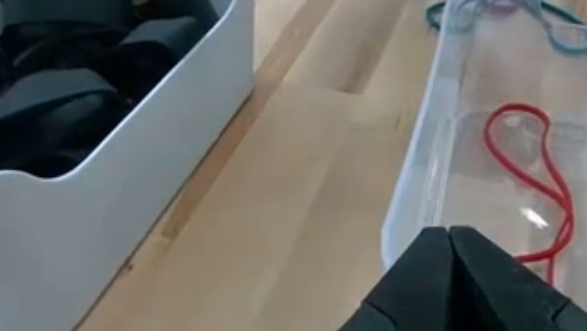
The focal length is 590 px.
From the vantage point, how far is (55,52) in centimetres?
24.9

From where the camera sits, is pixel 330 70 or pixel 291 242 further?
pixel 330 70

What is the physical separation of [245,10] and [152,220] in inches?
3.92

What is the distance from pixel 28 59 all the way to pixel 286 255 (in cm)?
12.5

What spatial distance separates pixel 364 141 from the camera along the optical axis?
0.276m

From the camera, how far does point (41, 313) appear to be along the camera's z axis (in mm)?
195

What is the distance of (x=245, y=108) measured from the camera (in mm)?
299

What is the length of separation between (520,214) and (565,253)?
0.025 metres

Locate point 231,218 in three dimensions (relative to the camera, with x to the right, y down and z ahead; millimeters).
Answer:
(-24, 21, 246)

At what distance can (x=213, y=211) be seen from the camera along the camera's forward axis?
9.83 inches

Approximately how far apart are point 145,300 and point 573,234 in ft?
0.540

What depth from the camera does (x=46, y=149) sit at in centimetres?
21.1

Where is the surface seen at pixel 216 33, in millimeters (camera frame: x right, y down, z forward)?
(-30, -53, 246)

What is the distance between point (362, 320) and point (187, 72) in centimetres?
17.9

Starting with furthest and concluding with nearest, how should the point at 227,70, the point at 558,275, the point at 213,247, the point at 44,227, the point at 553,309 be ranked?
the point at 227,70 > the point at 213,247 > the point at 558,275 > the point at 44,227 > the point at 553,309

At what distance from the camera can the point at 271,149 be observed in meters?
0.276

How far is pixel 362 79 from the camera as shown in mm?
313

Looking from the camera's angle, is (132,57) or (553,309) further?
(132,57)

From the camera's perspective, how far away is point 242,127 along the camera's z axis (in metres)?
0.289

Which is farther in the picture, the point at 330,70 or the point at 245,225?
the point at 330,70

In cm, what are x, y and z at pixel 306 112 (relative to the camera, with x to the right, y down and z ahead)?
(0.7, -2.6, 29.5)

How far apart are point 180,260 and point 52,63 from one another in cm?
9.2

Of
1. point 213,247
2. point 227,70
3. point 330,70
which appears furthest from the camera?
point 330,70
